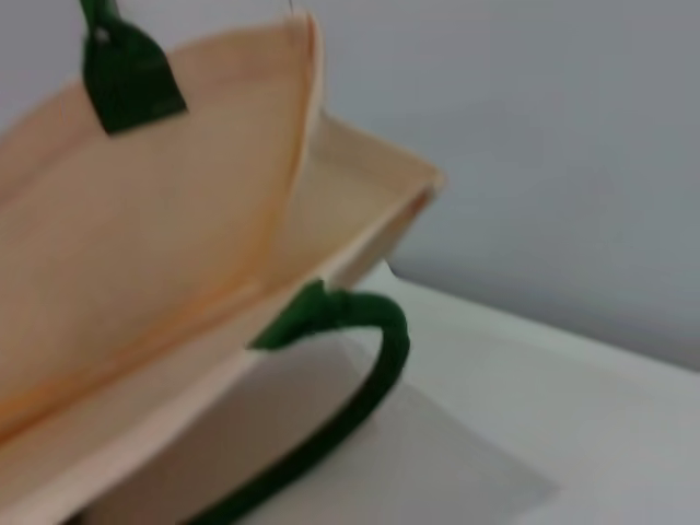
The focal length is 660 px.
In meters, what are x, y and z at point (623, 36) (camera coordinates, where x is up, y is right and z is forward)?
(0.117, 0.137, 0.345)

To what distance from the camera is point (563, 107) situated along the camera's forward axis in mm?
382

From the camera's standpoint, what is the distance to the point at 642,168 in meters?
0.371

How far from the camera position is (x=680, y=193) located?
36.5 cm

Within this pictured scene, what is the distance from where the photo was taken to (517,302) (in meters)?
0.482

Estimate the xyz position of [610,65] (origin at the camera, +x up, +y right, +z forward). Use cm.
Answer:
(10.6, 13.5, 35.6)

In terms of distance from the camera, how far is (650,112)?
35.6 cm

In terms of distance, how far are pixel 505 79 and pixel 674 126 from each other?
98mm

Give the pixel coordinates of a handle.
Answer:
[387, 370]

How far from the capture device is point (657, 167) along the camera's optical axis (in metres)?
0.366

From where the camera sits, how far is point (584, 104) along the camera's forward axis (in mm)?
374

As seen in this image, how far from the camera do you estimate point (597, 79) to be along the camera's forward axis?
363 mm

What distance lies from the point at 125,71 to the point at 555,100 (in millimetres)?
235
